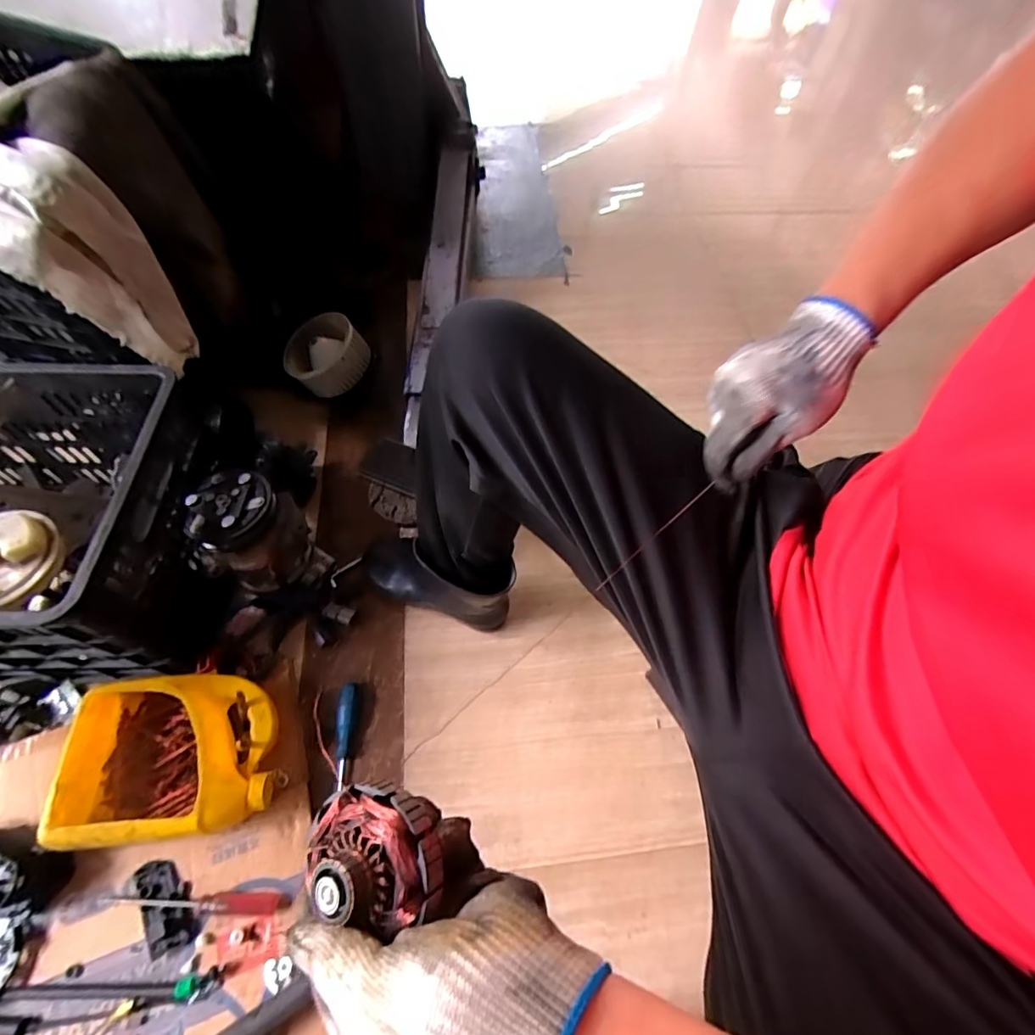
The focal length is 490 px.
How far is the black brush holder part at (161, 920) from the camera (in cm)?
58.0
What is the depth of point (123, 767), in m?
0.57
